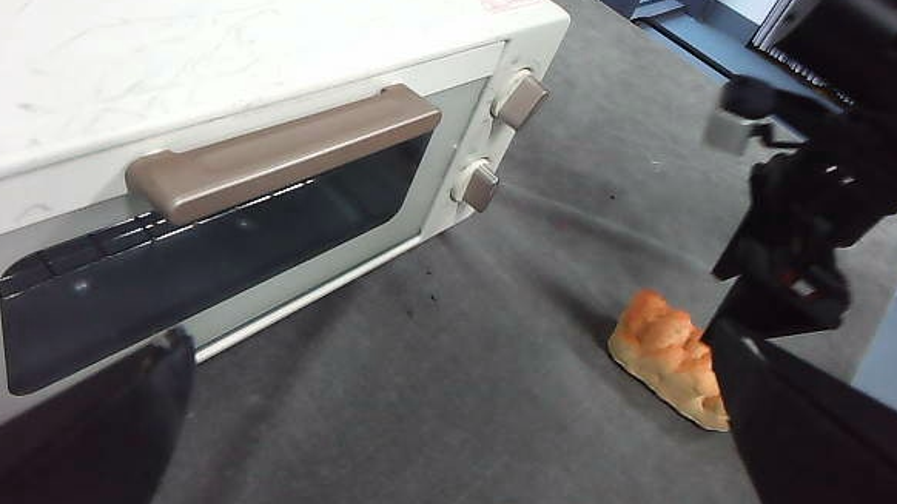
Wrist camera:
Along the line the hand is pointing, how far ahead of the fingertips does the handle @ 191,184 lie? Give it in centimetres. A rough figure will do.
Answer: Around 12 centimetres
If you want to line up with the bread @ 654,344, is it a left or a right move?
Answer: Right
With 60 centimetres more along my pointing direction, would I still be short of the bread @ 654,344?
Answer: No
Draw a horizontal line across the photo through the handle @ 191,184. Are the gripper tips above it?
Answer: No
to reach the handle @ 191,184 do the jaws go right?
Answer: No
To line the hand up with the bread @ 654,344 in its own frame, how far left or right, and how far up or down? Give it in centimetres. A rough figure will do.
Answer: 14 centimetres right, then 21 centimetres down
